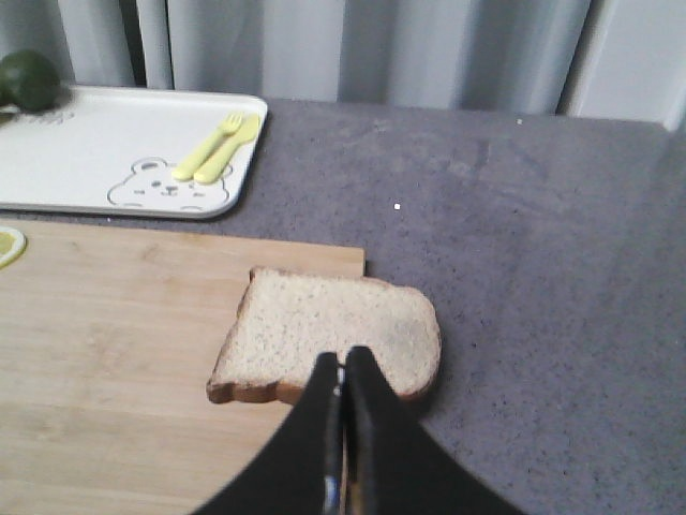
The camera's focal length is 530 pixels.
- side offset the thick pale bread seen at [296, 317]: left 34mm
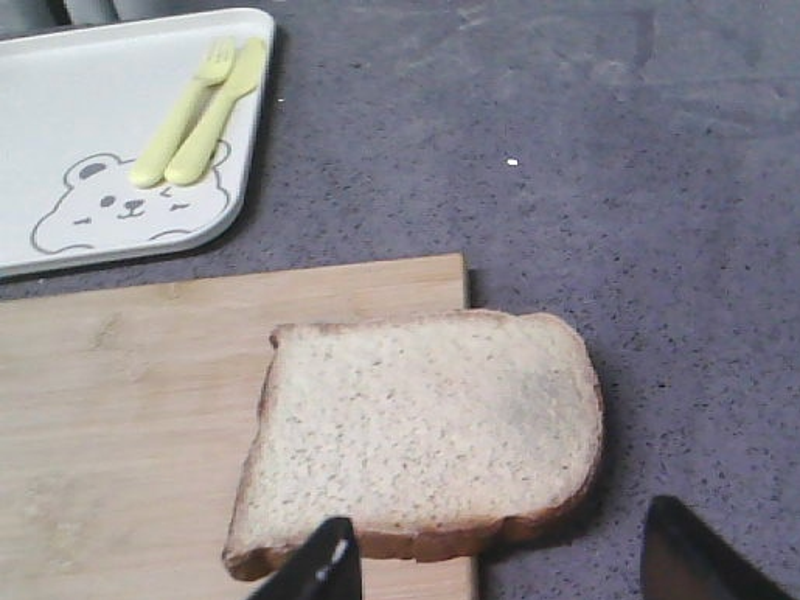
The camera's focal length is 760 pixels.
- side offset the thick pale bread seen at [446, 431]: left 22mm
